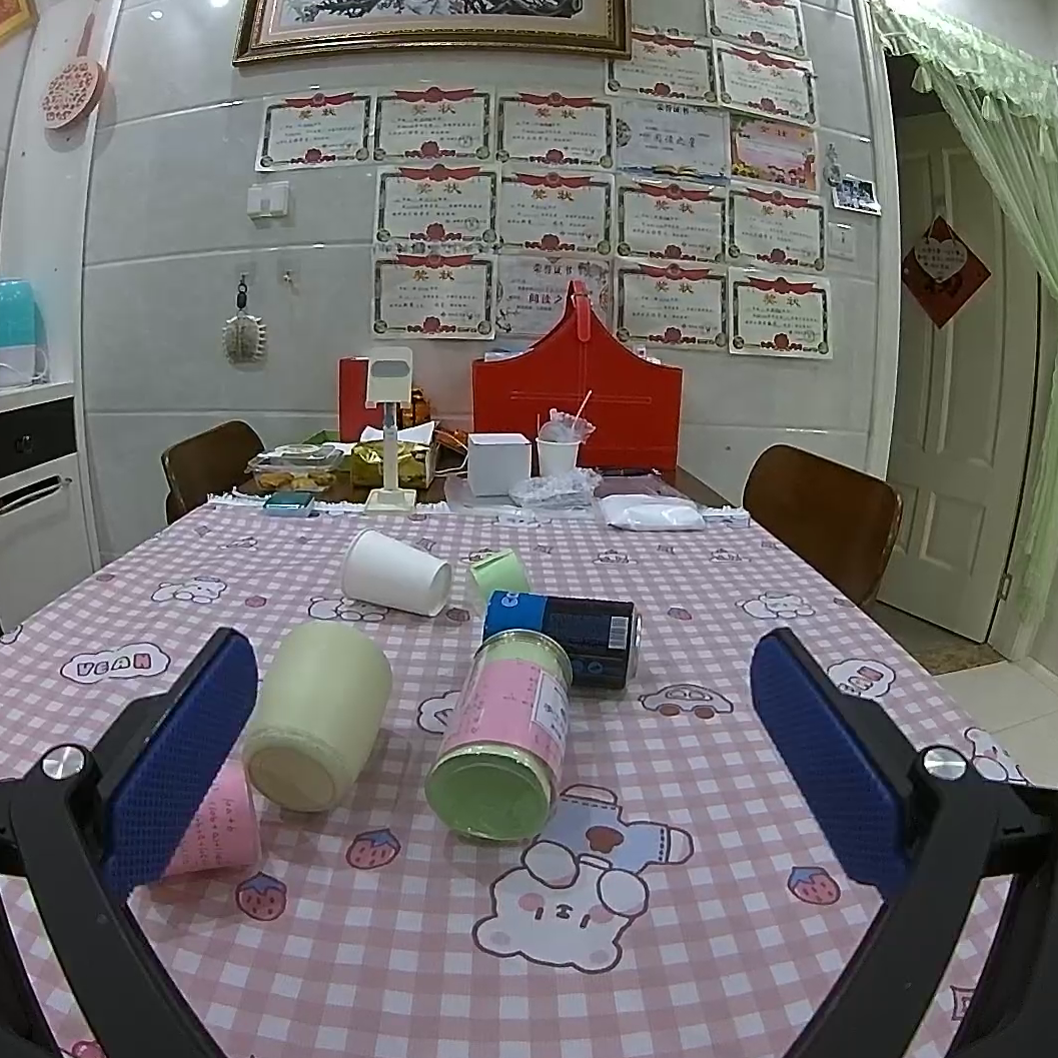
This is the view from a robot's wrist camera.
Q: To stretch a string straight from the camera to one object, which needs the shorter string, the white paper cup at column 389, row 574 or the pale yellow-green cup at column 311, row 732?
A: the pale yellow-green cup
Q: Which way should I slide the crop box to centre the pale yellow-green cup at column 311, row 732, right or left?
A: left
